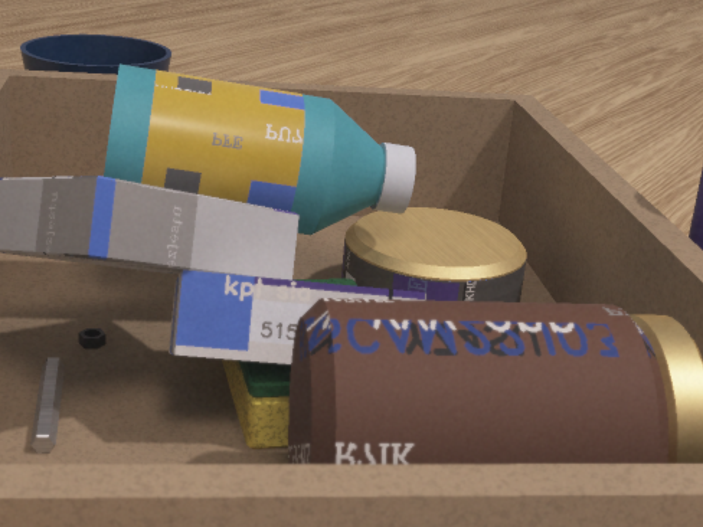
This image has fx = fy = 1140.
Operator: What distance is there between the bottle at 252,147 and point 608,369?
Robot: approximately 188 mm
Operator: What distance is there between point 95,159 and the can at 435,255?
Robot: approximately 215 mm
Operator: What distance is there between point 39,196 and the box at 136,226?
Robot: approximately 38 mm
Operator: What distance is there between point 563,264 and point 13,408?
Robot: approximately 264 mm
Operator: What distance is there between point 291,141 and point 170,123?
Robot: approximately 49 mm
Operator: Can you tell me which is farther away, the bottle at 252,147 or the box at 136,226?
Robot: the bottle
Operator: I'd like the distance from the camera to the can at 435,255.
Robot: approximately 508 mm
